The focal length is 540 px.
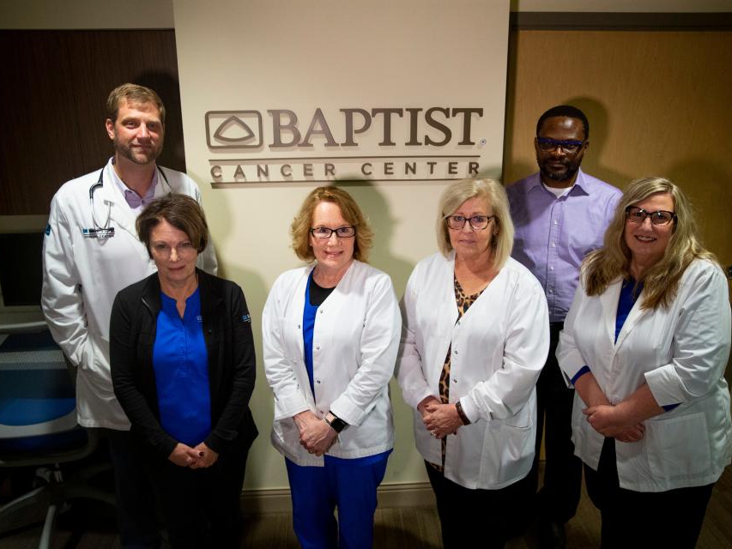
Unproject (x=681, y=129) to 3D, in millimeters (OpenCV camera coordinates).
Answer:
(1460, -672, 2448)

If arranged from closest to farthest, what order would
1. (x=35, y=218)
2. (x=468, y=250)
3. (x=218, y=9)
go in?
(x=468, y=250) → (x=218, y=9) → (x=35, y=218)

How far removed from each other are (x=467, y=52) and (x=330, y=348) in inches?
52.4

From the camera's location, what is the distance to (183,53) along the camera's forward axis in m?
2.15

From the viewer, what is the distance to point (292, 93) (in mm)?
2204

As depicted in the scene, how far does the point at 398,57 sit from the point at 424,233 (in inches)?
29.3

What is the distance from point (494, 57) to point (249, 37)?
1.00m

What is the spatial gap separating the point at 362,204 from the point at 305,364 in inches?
32.0

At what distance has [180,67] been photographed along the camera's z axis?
216 centimetres

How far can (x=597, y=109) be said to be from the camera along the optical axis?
2.41m

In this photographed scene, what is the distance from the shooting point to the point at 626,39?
7.63ft

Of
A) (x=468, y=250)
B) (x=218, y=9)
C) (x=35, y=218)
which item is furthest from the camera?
(x=35, y=218)

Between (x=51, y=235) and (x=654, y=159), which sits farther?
(x=654, y=159)

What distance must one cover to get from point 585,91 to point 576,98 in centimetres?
5

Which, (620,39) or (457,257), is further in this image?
(620,39)

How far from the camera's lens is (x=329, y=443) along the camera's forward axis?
1.84 metres

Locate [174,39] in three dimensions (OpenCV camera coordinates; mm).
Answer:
(-821, -1011, 2315)

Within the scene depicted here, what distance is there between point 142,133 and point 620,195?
1831mm

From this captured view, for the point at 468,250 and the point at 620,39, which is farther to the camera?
the point at 620,39

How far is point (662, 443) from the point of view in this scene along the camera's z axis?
171 centimetres

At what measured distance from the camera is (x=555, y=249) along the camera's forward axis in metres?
2.14

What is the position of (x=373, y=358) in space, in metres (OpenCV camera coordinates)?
(0.03, 0.29, 1.80)

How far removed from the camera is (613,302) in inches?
69.0
